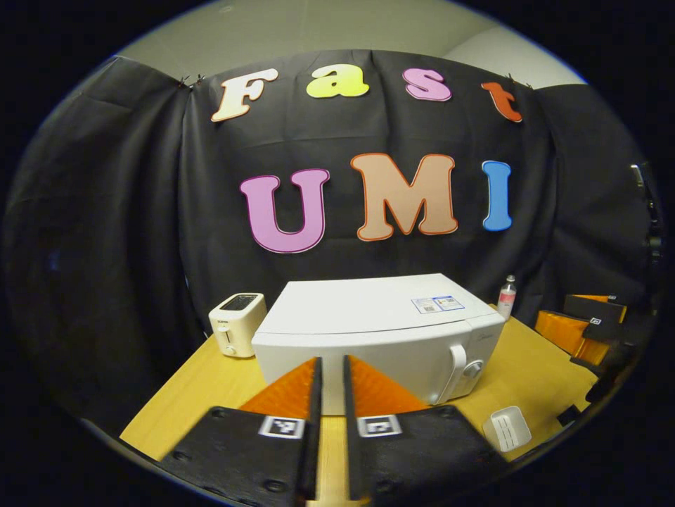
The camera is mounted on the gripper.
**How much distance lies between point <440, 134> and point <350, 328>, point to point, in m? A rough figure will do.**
Estimated: 0.73m.

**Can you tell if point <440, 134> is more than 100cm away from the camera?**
no

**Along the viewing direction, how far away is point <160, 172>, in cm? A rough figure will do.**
Roughly 56cm.

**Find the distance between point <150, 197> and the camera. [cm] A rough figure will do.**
53cm, roughly.

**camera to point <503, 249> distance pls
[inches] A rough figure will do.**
About 27in from the camera.

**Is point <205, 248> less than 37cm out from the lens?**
no

